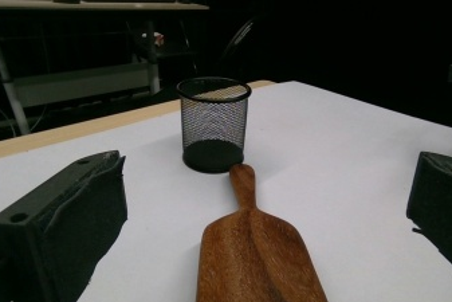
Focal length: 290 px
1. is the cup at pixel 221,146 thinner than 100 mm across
Yep.
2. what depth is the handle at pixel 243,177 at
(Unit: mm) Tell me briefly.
The depth is 320 mm.
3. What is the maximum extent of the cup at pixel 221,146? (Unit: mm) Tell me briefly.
Approximately 127 mm.
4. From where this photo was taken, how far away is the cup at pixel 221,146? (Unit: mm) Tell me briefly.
Estimated at 354 mm.
